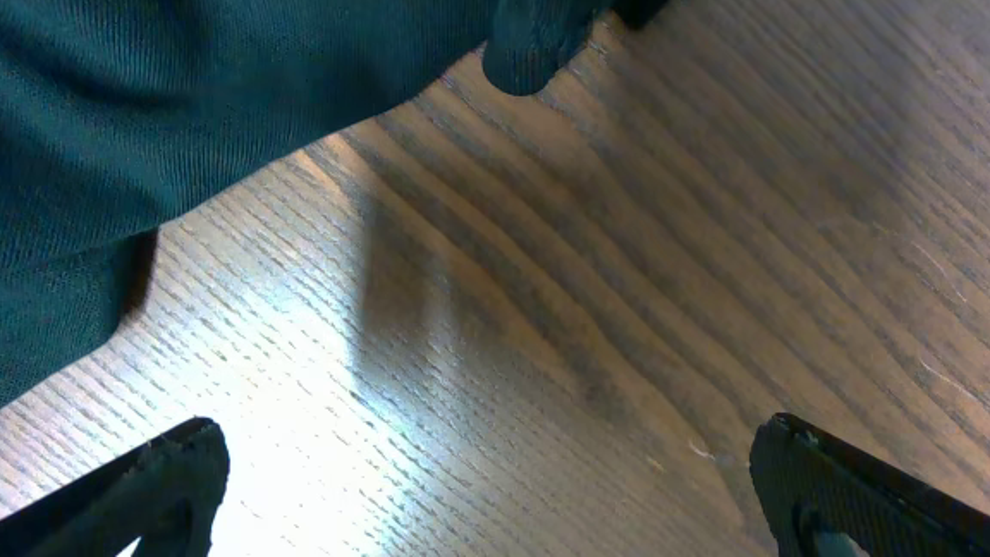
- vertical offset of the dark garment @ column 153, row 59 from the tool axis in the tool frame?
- 2.2in up.
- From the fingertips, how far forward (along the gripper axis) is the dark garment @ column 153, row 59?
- Roughly 2.3in.
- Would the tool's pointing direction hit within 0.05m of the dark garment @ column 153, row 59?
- Nope
